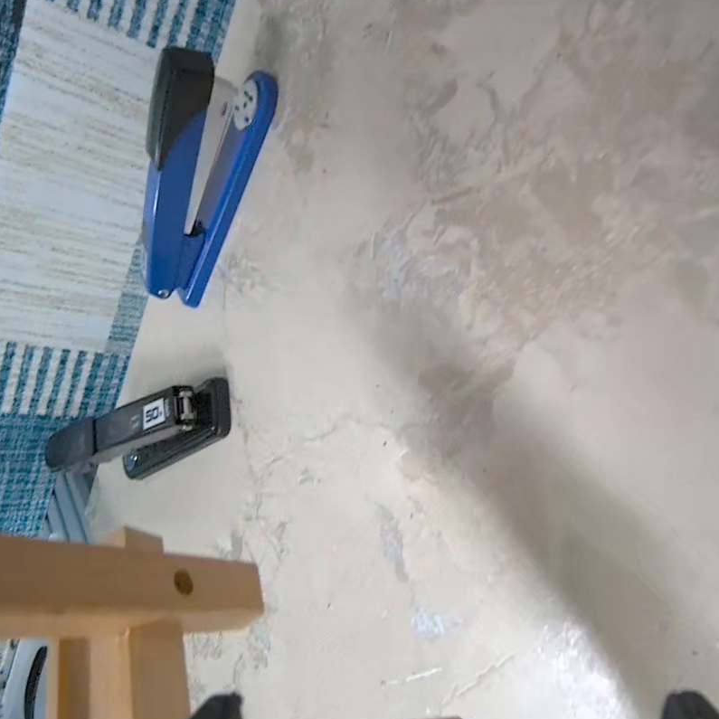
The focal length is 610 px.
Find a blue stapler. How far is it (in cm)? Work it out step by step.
Pixel: (211, 118)
Endpoints: (159, 297), (219, 78)
Size in pixels = sqrt((219 - 159)^2 + (297 - 78)^2) = 227 px
Real size: about 13.7 cm
Depth = focal length * real size / size in pixels = 610 * 13.7 / 227 = 36.8 cm
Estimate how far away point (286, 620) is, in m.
0.332
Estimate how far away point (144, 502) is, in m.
0.468
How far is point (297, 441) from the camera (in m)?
0.337
